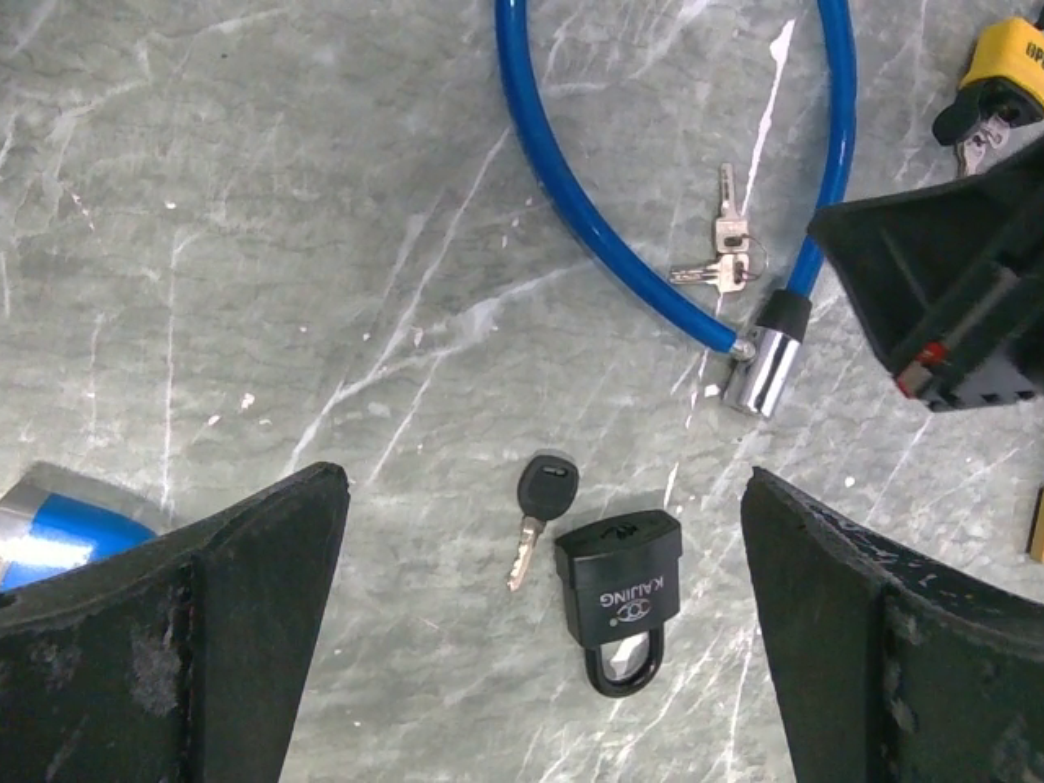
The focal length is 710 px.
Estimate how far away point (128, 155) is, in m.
0.231
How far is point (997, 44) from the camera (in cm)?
35.7
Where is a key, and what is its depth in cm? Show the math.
Pixel: (728, 227)
Edges: (730, 163), (730, 252)
Apparent size = 252 - 163 = 89 px
Physical size: about 4.0 cm
Distance from the camera = focal length * physical size / apparent size = 710 * 4.0 / 89 = 31.9 cm
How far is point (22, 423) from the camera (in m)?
0.232
